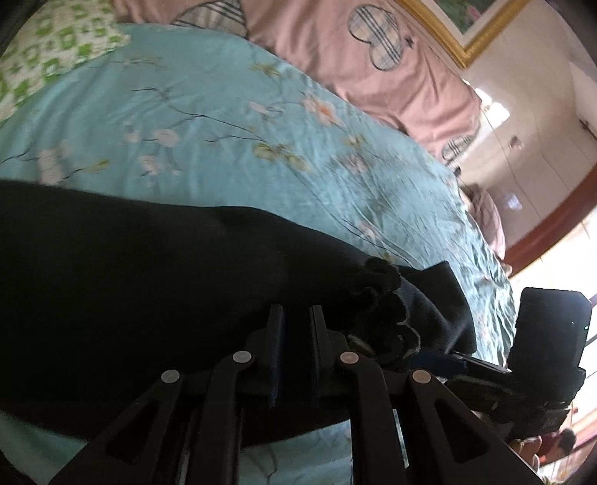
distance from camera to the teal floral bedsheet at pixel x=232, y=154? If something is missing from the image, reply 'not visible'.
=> 233 millimetres
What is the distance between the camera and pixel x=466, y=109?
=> 628 millimetres
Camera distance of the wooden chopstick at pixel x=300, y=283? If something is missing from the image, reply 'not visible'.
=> not visible
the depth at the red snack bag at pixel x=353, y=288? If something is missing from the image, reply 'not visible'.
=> not visible
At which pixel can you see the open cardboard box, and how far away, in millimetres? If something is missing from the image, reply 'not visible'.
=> not visible
